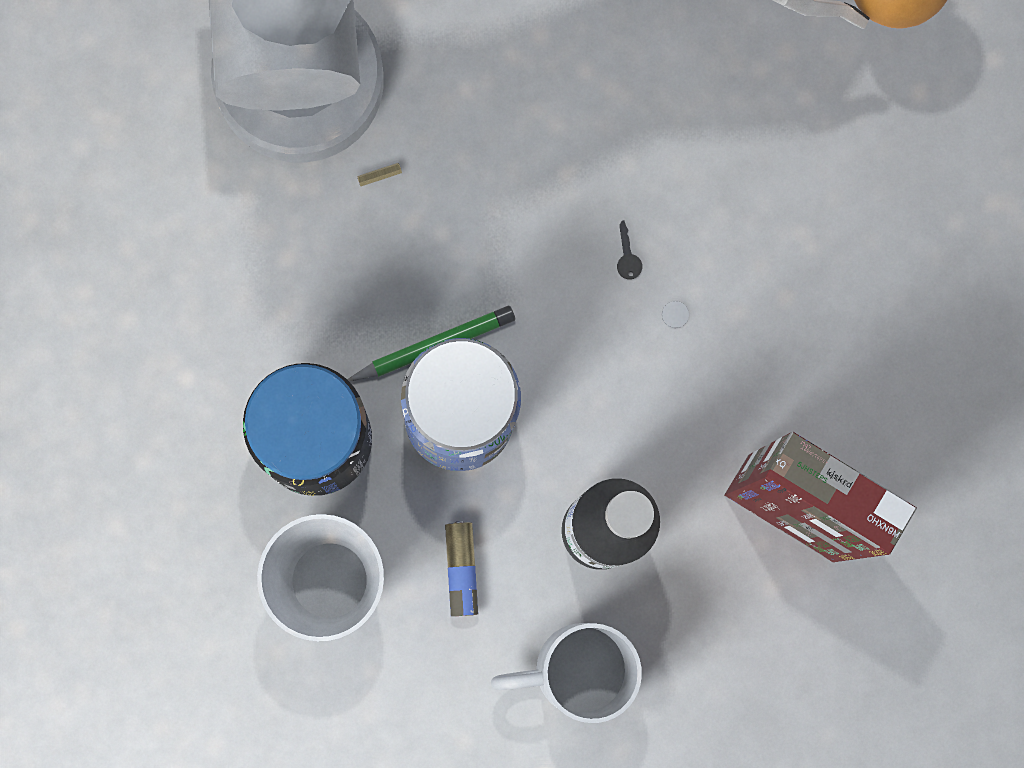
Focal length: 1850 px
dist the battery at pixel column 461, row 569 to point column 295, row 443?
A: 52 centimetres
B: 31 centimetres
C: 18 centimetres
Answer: C: 18 centimetres
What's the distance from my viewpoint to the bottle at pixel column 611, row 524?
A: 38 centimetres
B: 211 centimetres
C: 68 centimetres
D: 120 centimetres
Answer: D: 120 centimetres
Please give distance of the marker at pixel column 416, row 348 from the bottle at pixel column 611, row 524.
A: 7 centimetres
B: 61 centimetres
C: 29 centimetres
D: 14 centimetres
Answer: C: 29 centimetres
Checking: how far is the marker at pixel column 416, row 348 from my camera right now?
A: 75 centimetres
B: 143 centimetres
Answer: B: 143 centimetres
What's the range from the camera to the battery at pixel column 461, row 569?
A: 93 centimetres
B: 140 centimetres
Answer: B: 140 centimetres
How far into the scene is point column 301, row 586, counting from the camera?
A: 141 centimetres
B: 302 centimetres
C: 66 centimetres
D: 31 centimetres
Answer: A: 141 centimetres
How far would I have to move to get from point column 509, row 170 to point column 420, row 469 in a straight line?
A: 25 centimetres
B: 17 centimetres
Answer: A: 25 centimetres
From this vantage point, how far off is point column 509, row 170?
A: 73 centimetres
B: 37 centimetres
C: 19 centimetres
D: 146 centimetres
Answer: D: 146 centimetres
